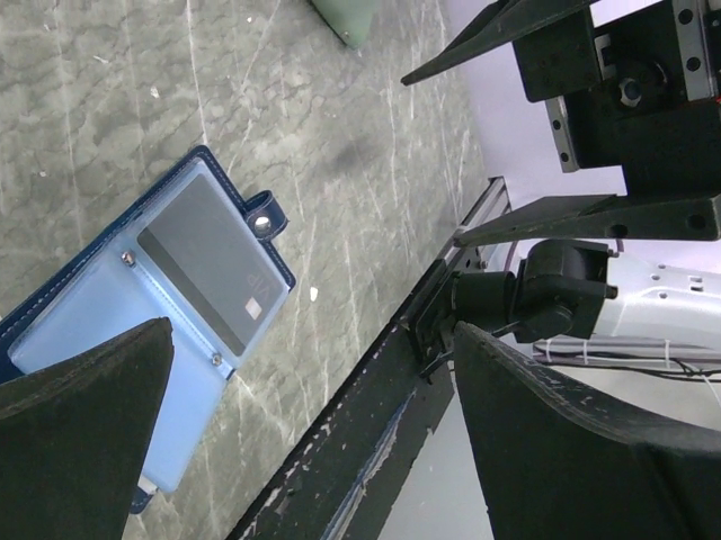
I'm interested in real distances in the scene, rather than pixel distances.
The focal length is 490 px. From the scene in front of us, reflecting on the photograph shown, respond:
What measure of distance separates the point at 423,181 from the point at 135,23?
0.324 m

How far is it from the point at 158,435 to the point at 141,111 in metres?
0.154

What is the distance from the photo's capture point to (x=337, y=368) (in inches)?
13.92

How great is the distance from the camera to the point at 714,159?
22.5cm

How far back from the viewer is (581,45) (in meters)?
0.247

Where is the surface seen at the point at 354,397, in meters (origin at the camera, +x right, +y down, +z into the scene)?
(-0.005, 0.097, 0.368)

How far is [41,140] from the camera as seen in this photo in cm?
19.2

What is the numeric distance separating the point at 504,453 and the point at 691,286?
38.7 cm

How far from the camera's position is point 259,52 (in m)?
0.309

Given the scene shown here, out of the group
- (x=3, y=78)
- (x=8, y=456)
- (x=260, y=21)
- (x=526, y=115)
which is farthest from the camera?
(x=526, y=115)

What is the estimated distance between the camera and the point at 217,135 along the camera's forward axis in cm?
27.4

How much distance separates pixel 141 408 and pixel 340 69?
33.3cm

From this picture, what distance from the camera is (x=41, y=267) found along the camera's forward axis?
0.617 ft

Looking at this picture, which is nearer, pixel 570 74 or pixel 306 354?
pixel 570 74

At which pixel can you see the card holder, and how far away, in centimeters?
(97,306), 19.5 centimeters

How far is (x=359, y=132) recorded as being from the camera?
1.330 ft

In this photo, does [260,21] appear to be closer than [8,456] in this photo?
No

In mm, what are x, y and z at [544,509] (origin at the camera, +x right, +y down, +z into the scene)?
(33, 43, 88)
